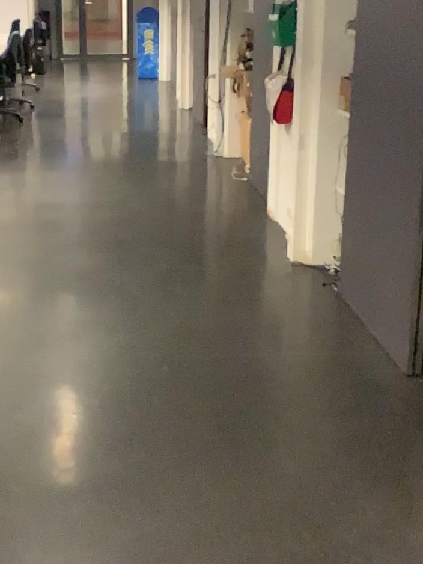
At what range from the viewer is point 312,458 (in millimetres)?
3180

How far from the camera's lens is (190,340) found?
4149 mm

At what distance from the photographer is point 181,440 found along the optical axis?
3281 millimetres

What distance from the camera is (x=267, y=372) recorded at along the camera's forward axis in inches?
152

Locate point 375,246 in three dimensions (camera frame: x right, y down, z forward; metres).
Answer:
(0.70, -0.16, 4.19)

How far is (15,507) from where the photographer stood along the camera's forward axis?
284 cm

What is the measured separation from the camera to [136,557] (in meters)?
2.62

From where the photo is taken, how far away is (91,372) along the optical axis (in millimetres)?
3801

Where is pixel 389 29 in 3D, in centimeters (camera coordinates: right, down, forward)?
(73, -104, 398)

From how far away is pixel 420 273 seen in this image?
12.0 ft

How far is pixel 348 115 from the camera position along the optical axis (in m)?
4.56
